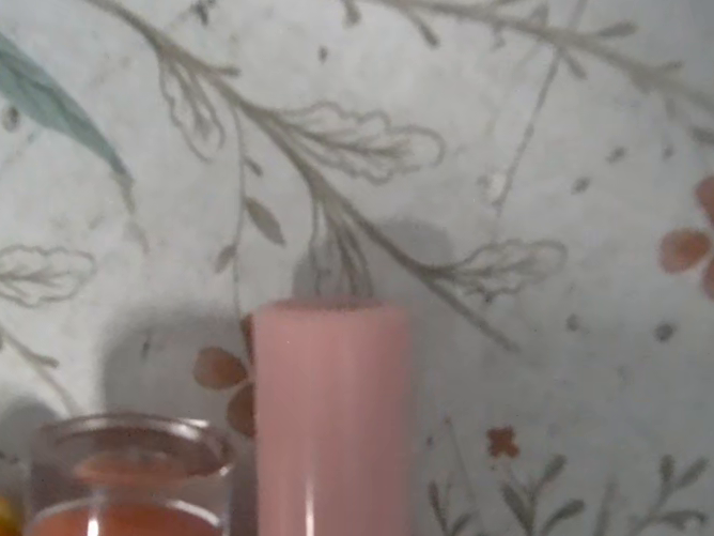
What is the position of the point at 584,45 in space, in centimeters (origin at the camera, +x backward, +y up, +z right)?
(-8.1, 2.1, 2.4)

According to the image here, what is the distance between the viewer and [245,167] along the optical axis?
85 millimetres

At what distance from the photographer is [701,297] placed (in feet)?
0.27

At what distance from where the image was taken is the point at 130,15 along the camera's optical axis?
86mm

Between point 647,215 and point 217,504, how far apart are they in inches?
2.21

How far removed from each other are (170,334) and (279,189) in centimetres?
2.1

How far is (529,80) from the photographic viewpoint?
8.2 centimetres

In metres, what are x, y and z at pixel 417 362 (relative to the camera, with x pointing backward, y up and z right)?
(-0.084, -0.011, 0.007)

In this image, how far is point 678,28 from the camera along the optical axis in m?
0.08

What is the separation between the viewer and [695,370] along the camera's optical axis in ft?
0.27

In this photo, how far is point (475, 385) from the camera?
0.08m

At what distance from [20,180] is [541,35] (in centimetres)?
6.2

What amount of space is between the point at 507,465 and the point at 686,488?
0.02 meters

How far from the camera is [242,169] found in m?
0.09

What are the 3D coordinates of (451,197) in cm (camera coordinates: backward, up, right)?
(-8.3, 0.7, 1.1)

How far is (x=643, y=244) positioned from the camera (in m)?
0.08

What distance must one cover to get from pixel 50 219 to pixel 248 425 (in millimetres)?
33
